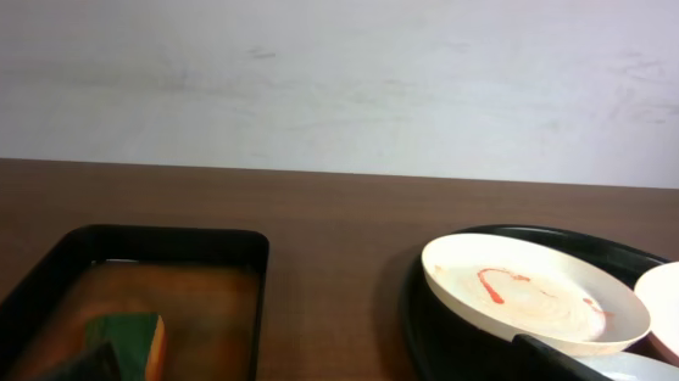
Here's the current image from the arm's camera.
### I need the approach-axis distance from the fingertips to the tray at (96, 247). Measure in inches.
Looking down the gripper's axis, the fingertips are behind the tray at (96, 247) by 10.1 inches.

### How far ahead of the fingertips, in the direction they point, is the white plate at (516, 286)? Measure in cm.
The remaining forward travel before the fingers are even with the white plate at (516, 286) is 24.1 centimetres.

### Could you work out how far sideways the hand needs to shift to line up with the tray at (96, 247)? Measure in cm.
The lateral move that lines the hand up with the tray at (96, 247) is 21.0 centimetres left.

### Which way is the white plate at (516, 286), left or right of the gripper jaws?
From the hand's current position, the white plate at (516, 286) is to the right.

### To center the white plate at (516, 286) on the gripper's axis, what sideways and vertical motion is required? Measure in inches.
Aligning the claw with the white plate at (516, 286) in the gripper frame takes 7.6 inches right and 6.0 inches down.

